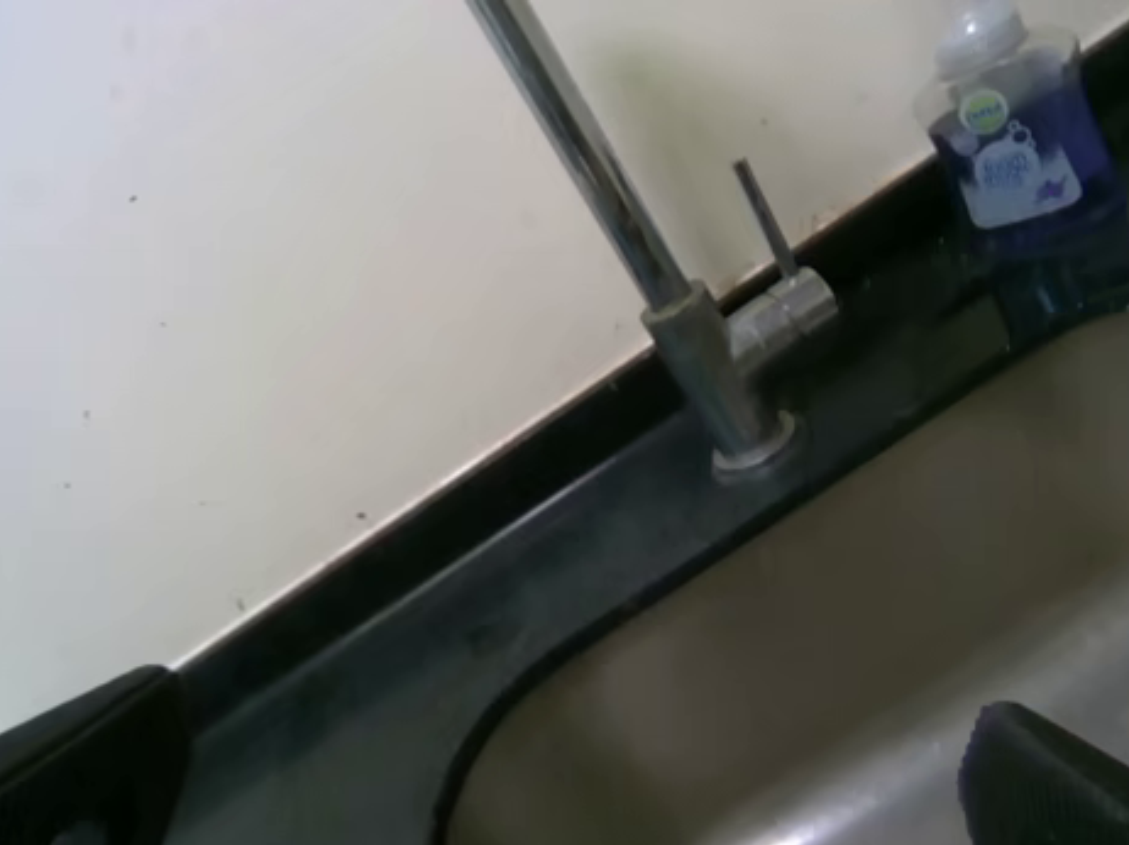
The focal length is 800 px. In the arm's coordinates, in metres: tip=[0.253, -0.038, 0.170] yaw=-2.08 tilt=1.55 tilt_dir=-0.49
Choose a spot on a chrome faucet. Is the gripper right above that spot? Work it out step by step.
Chrome faucet: at (639, 233)
Where the gripper would land: below the image
Gap right in the image ~ 0.007 m
Gap up in the image ~ 0.307 m
Image right, in the arm's axes = (cos(yaw), sin(yaw)) = (cos(-2.08), sin(-2.08)) = (-0.487, -0.873)
Image up, in the arm's axes = (-sin(yaw), cos(yaw)) = (0.873, -0.487)
Move = gap right * image right + gap up * image up = 0.007 * (-0.487, -0.873) + 0.307 * (0.873, -0.487) = (0.265, -0.156) m
Target = tip + move = (0.253, -0.038) + (0.265, -0.156) = (0.518, -0.194) m
Distance to move = sqrt(0.265**2 + (-0.156)**2) = 0.308 m
Lined up (within 0.02 m)? 0.308 >= 0.02, so no
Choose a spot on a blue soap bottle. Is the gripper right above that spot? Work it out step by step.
Blue soap bottle: at (1000, 135)
Where the gripper would land: below the image
Gap right in the image ~ 0.182 m
Gap up in the image ~ 0.374 m
Image right, in the arm's axes = (cos(yaw), sin(yaw)) = (cos(-2.08), sin(-2.08)) = (-0.487, -0.873)
Image up, in the arm's axes = (-sin(yaw), cos(yaw)) = (0.873, -0.487)
Move = gap right * image right + gap up * image up = 0.182 * (-0.487, -0.873) + 0.374 * (0.873, -0.487) = (0.238, -0.341) m
Target = tip + move = (0.253, -0.038) + (0.238, -0.341) = (0.491, -0.379) m
Distance to move = sqrt(0.238**2 + (-0.341)**2) = 0.416 m
Lined up (within 0.02 m)? 0.416 >= 0.02, so no
